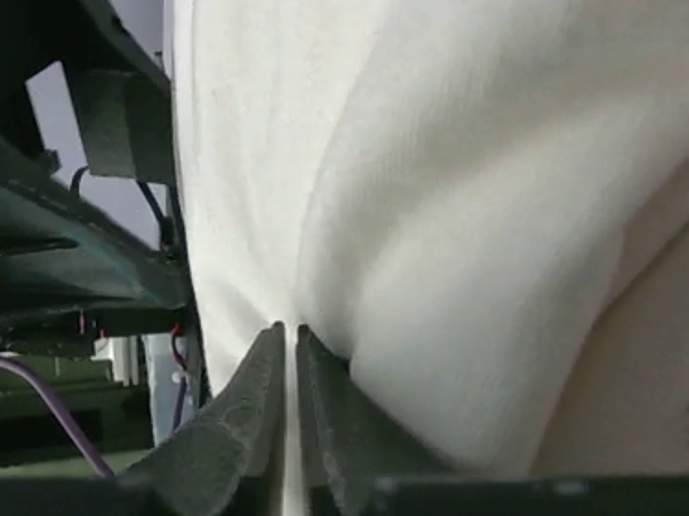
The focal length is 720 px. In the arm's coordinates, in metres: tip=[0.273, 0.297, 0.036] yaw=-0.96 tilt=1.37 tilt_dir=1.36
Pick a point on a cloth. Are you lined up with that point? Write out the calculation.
Cloth: at (537, 70)
Where the gripper would land, going straight down: (293, 343)
Error right in the image ≈ 0.070 m
Error up in the image ≈ 0.045 m
Image right, in the arm's axes = (cos(yaw), sin(yaw)) = (cos(-0.96), sin(-0.96)) = (0.574, -0.819)
Image up, in the arm's axes = (-sin(yaw), cos(yaw)) = (0.819, 0.574)
Move = error right * image right + error up * image up = 0.070 * (0.574, -0.819) + 0.045 * (0.819, 0.574) = (0.077, -0.032) m
Target = tip + move = (0.273, 0.297) + (0.077, -0.032) = (0.350, 0.265) m
Length of the move = sqrt(0.077^2 + (-0.032)^2) = 0.083 m
Lined up (within 0.02 m)? 0.083 >= 0.02, so no
